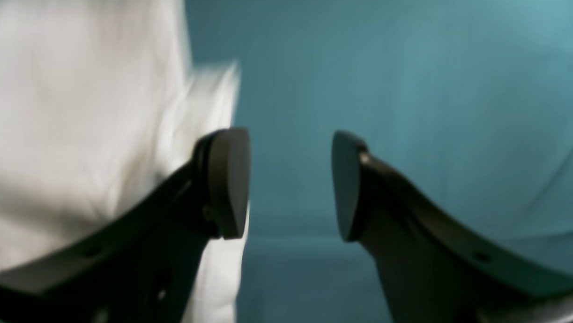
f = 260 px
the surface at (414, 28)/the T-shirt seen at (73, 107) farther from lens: The surface at (414, 28)
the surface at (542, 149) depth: 32.0 cm
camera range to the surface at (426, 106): 27.3 cm
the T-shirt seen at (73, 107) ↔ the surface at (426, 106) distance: 32.1 cm
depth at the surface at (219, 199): 8.3 cm
